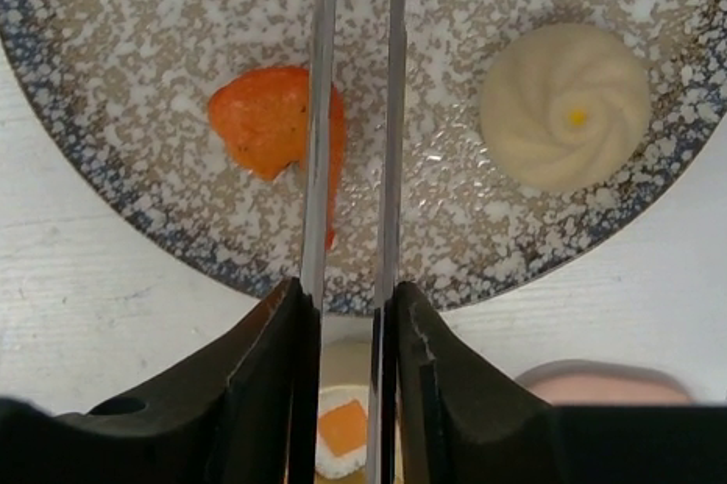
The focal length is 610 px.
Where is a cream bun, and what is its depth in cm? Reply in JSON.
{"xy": [563, 105], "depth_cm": 20.1}
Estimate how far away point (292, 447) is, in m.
0.124
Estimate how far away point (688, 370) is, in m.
0.275
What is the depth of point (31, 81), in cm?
21.9
